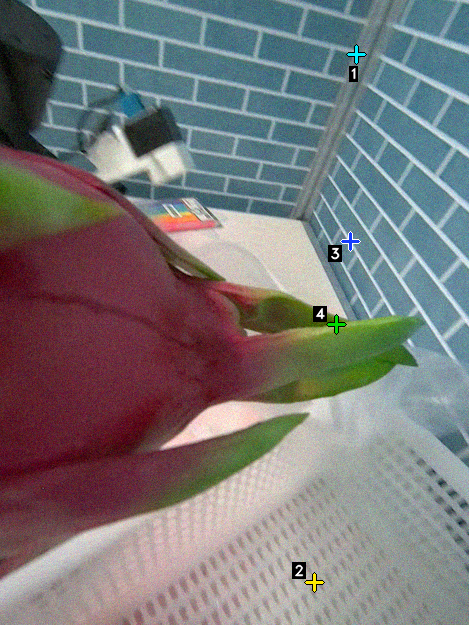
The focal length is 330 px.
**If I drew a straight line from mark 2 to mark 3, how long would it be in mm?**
Approximately 554 millimeters.

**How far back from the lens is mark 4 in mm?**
Approximately 102 millimeters.

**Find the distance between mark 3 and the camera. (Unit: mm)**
Approximately 661 millimeters.

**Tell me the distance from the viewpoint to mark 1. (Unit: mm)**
Approximately 641 millimeters.

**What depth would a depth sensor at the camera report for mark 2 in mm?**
Approximately 279 millimeters.

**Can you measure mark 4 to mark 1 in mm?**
Approximately 730 millimeters.

